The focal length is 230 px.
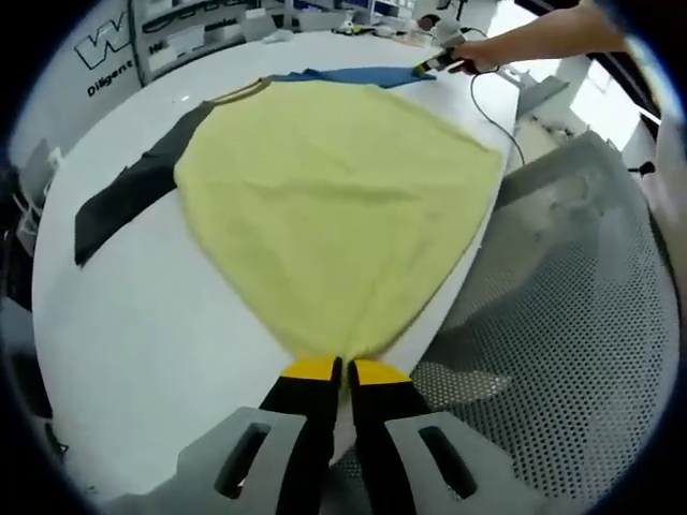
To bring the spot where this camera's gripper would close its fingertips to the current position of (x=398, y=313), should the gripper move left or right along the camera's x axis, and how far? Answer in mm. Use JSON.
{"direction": "right", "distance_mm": 37}

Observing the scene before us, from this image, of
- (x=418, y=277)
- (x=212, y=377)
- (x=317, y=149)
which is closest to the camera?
(x=212, y=377)

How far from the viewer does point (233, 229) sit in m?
0.163

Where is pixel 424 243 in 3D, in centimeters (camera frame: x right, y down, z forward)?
(6.2, -1.1, 17.7)

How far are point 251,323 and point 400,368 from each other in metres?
0.101

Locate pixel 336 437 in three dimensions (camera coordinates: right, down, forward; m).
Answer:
(-0.007, 0.111, 0.107)

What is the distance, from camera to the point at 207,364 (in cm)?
11.6

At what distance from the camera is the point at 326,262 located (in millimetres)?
159

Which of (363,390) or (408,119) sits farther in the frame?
(408,119)

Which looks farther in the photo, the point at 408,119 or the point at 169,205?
the point at 408,119

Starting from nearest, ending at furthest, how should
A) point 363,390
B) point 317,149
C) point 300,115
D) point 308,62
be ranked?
1. point 363,390
2. point 317,149
3. point 300,115
4. point 308,62

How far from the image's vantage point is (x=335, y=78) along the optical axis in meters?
0.328

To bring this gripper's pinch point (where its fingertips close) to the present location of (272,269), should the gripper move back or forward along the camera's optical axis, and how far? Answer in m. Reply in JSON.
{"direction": "forward", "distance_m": 0.028}

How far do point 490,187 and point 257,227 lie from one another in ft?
0.843

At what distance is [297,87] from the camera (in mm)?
297

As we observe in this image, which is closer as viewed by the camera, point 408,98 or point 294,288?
point 294,288

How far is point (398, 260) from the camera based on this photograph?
0.166 metres

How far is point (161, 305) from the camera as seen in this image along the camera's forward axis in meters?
0.128

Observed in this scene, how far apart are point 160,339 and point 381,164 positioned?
0.250 meters

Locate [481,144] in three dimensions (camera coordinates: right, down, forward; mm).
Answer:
(205, -173, 275)

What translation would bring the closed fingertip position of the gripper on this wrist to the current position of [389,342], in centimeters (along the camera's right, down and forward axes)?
(2.9, 0.5, 1.5)

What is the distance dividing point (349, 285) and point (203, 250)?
0.117 m

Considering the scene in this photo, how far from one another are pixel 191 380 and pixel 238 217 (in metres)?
0.130

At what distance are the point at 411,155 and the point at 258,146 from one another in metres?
0.169

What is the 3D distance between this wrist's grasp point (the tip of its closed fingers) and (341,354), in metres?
0.010

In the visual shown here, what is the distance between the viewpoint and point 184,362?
113 millimetres

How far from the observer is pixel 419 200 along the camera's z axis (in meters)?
0.198
